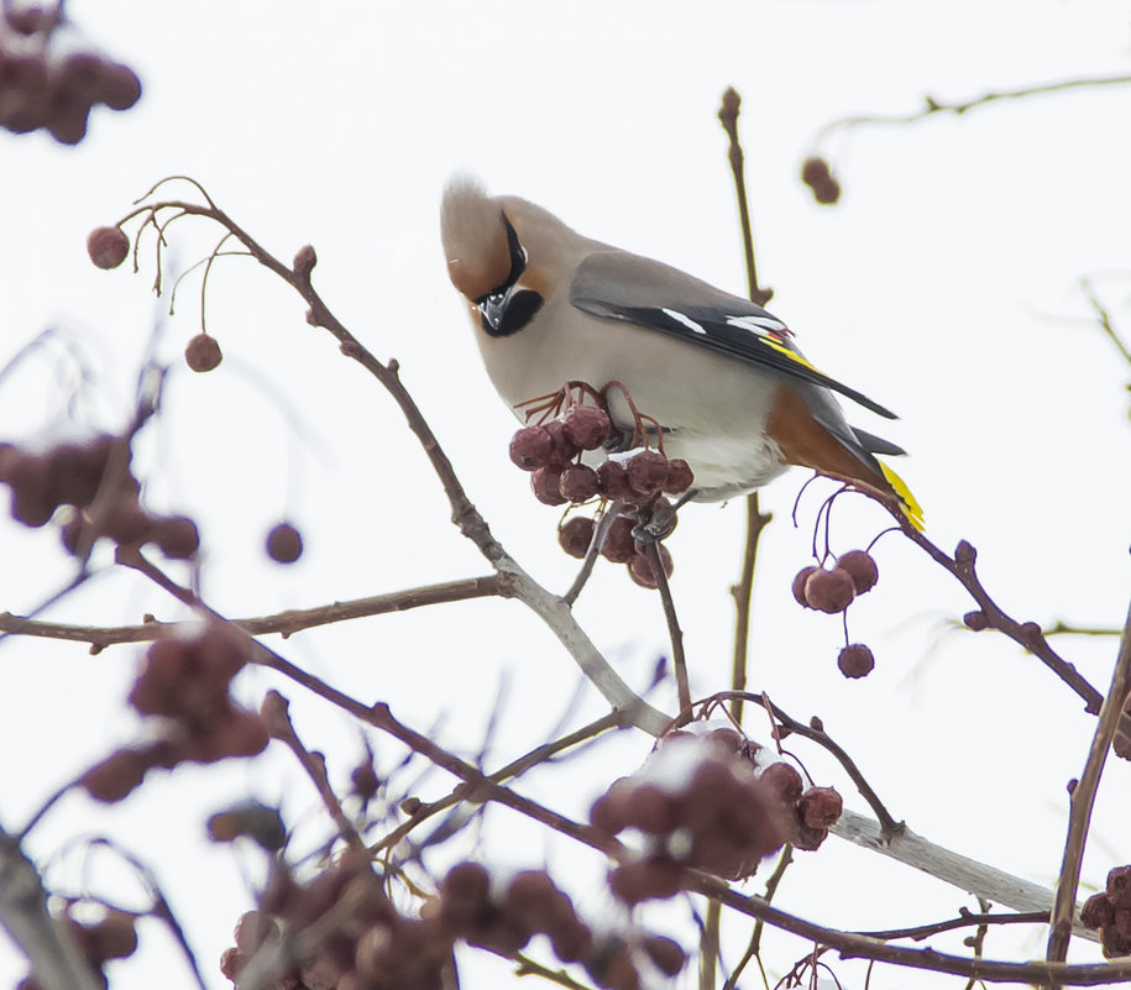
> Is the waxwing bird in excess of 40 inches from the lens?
No.
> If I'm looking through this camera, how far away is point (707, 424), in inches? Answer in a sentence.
The depth at point (707, 424) is 27 inches.
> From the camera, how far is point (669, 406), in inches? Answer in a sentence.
Looking through the camera, point (669, 406) is about 27 inches away.
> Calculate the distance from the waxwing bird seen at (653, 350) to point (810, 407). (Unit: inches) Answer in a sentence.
The direct distance between the waxwing bird seen at (653, 350) and point (810, 407) works out to 2 inches.
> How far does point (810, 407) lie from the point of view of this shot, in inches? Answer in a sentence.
The distance between the camera and point (810, 407) comes out to 27 inches.
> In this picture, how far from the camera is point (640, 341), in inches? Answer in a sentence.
The depth of point (640, 341) is 27 inches.
